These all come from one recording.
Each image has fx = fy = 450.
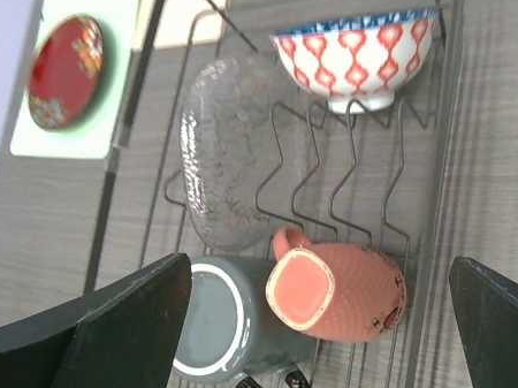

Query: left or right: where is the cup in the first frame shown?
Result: right
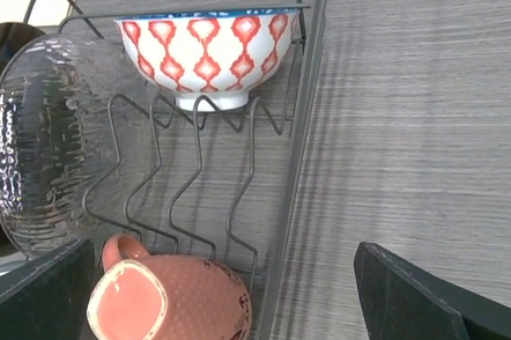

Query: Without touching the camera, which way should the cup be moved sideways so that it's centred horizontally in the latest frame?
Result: right
